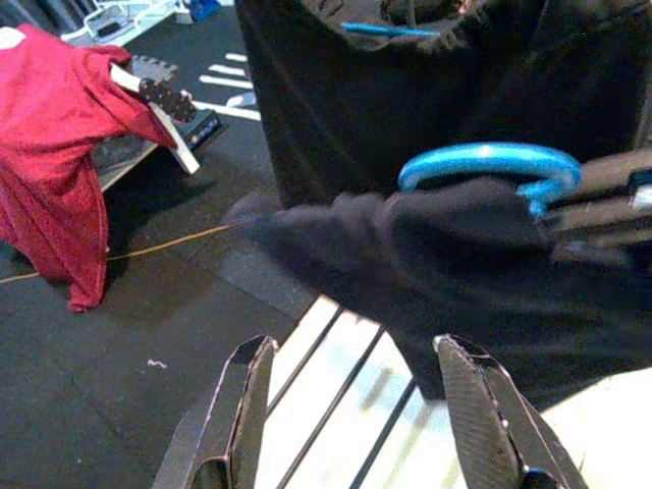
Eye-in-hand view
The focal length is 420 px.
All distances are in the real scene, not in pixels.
[request] Next, the distance between the spot at (x=321, y=410) and the spot at (x=34, y=136).
[reply] That's roughly 1020 millimeters.
[request] So how far is the spot at (x=203, y=455) from the spot at (x=161, y=368)?
[reply] Straight line: 1126 millimeters.
[request] Which one is less deep in the scene, the spot at (x=321, y=410) or the spot at (x=34, y=136)?
[reply] The spot at (x=321, y=410) is nearer.
